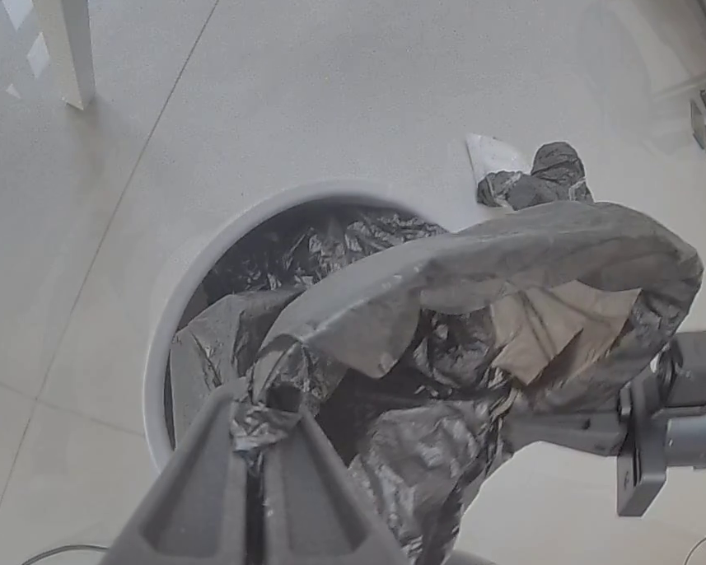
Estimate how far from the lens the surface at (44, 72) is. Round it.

31 cm

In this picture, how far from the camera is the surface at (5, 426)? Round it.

34 cm

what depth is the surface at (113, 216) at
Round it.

37 cm

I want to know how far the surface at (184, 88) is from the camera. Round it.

39 cm

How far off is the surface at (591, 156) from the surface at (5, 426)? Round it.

102 cm

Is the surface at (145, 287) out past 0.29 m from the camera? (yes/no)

Yes

